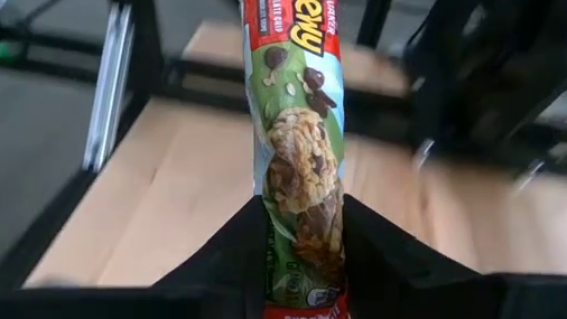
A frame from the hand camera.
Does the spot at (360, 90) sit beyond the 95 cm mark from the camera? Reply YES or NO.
NO

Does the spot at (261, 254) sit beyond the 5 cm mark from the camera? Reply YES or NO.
YES

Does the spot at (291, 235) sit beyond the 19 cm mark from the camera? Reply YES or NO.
NO

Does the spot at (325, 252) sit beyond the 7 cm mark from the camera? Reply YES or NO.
YES

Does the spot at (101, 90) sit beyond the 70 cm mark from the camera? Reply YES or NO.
NO

